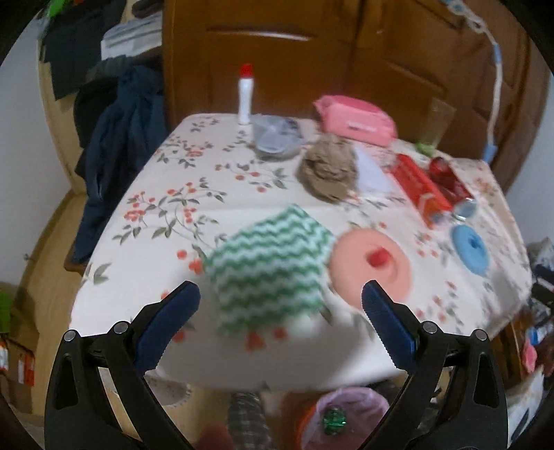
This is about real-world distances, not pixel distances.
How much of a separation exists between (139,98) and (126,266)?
19.28 inches

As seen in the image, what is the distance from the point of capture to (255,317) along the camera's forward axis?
0.481 ft

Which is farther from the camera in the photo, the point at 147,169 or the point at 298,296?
the point at 147,169

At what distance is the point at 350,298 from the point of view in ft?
0.57

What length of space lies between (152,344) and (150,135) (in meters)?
0.53

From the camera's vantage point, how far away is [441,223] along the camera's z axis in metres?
0.26

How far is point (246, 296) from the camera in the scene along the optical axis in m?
0.15

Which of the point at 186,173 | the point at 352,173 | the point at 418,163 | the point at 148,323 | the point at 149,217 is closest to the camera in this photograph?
the point at 148,323

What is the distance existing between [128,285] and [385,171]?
0.41 m

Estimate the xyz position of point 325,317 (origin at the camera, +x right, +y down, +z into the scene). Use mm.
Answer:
(42, 76, 164)

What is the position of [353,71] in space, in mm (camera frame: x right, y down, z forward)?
(175, -348, 361)

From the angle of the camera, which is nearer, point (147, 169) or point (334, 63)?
point (147, 169)

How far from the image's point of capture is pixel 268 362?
5.35 inches

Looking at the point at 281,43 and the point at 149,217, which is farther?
the point at 281,43

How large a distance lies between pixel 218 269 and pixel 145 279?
0.249 ft

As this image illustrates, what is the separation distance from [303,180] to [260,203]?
7.8 centimetres

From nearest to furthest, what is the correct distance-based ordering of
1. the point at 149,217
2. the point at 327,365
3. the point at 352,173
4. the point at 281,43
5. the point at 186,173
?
the point at 327,365
the point at 149,217
the point at 352,173
the point at 186,173
the point at 281,43

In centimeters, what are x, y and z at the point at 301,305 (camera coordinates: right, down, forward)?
(2.0, 5.9, 15.2)

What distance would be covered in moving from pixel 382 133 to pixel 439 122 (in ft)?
0.64

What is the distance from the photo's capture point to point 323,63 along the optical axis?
1.160 ft

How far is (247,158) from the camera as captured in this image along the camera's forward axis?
0.31 metres

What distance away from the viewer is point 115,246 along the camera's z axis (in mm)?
182

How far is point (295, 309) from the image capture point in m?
0.15
